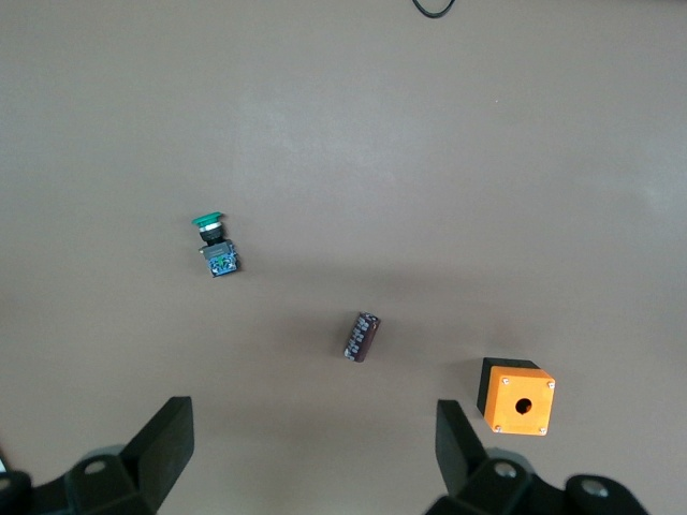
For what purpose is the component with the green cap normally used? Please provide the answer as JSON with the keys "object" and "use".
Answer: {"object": "green push button", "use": "pressed by hand to operate an electrical circuit, such as starting a machine"}
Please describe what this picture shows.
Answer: The picture shows a plain grey surface on which a few small electrical-looking parts and an orange and black box lie spread out, with black gripper fingers visible at the lower edge.
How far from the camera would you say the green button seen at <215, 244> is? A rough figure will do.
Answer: 53 cm
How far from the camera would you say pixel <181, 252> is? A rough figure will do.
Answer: 55 cm
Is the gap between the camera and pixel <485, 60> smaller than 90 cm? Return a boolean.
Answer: true
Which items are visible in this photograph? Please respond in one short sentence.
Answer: The visible items include a green-capped push button, a small dark cylinder with pale markings, an orange and black box with a hole, part of a black cable and black gripper fingers.
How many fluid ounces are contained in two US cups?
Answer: Two US cups contain 16 US fluid ounces.
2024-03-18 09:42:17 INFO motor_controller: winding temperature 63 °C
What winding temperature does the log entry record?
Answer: The log entry records a winding temperature of 63 °C.
